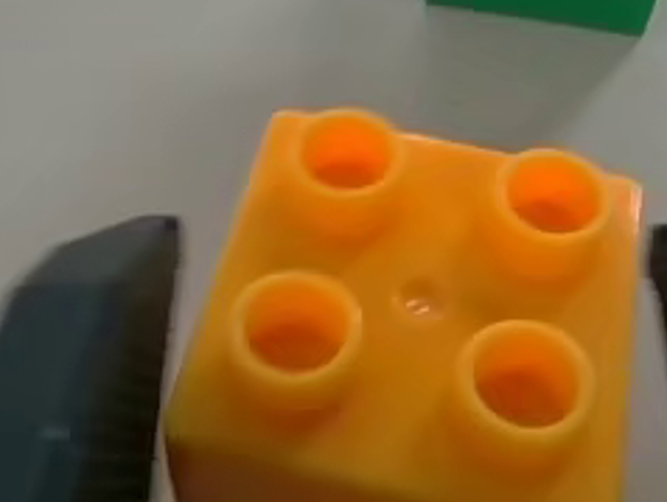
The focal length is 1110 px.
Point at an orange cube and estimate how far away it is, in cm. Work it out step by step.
Pixel: (407, 388)
Edge pixels: (195, 335), (625, 442)
Size in the image = sqrt((625 - 195)^2 + (442 - 335)^2) = 443 px
True size: about 3.3 cm
Depth = focal length * true size / size in the image = 1110 * 3.3 / 443 = 8.3 cm
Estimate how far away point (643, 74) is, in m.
0.146
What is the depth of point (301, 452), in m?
0.080
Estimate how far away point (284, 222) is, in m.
0.091
